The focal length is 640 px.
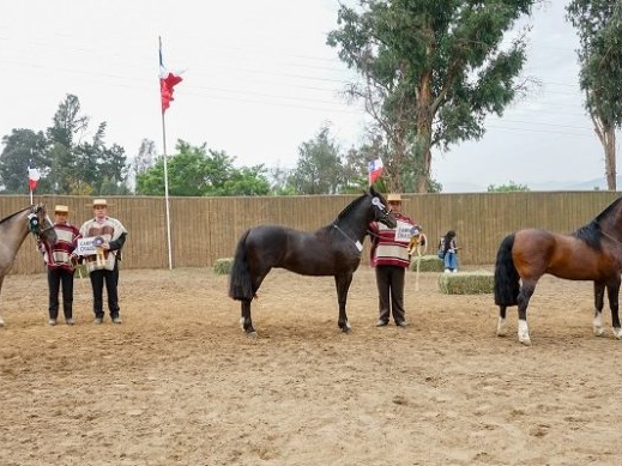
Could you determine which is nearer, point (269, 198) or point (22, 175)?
point (269, 198)

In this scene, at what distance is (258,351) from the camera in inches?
276

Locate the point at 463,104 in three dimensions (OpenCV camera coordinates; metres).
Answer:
(6.10, -5.15, 25.92)

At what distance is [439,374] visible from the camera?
585 centimetres

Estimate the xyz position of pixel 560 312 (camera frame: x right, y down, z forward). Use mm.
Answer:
(3856, 1225, 10016)

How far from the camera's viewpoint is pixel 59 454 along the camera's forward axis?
12.6ft

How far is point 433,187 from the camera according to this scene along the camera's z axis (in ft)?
87.6

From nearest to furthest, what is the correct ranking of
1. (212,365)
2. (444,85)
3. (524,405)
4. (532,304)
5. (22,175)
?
(524,405) < (212,365) < (532,304) < (444,85) < (22,175)

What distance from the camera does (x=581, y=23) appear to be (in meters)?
26.9

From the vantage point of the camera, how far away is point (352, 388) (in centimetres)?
531

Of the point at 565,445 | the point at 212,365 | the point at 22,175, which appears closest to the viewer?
the point at 565,445

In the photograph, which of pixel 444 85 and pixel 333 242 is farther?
pixel 444 85

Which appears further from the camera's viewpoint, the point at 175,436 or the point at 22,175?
the point at 22,175

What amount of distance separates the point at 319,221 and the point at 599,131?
45.9ft

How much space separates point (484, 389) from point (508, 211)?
16.2 meters

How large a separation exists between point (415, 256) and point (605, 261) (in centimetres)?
1188

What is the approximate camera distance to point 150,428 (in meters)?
4.32

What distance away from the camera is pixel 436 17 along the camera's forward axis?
25182 millimetres

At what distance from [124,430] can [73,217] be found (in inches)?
646

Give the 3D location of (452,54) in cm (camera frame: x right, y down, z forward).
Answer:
(553, -699, 2528)

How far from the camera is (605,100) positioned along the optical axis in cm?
2631

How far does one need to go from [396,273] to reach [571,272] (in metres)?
2.19

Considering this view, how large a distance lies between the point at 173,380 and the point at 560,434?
3.23 m
